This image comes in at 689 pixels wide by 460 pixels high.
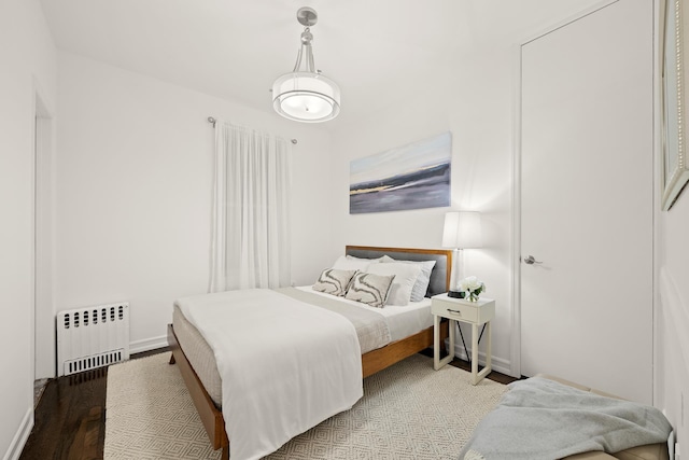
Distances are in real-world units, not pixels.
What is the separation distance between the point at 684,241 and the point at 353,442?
1.75 meters

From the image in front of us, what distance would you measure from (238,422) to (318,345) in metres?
0.56

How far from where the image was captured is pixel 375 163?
3.78 meters

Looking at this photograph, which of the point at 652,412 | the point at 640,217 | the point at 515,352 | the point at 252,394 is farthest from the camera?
the point at 515,352

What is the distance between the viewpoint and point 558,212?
2264mm

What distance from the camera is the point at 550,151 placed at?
2.31 m

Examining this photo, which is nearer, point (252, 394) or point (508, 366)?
point (252, 394)

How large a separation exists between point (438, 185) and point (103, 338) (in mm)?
3577

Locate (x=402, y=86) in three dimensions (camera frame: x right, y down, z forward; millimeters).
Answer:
(636, -1581, 3256)

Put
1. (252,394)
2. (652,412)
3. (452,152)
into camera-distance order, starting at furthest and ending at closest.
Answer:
1. (452,152)
2. (252,394)
3. (652,412)

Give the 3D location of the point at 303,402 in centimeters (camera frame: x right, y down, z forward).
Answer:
(-24, 99, 169)

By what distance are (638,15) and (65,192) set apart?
4660 mm

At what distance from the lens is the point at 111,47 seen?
8.73 ft

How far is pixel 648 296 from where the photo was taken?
73.8 inches

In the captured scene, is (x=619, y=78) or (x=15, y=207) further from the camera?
(x=619, y=78)

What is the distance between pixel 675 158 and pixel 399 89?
9.80ft

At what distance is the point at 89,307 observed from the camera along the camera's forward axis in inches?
107

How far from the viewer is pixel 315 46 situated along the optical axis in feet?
8.57

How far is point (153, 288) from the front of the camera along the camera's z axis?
312 centimetres

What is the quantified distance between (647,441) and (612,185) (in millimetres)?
1679

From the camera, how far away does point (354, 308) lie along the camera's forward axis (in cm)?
248

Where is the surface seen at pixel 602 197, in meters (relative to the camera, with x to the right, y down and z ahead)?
(1.80, -0.23, 2.06)

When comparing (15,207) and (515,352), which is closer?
(15,207)
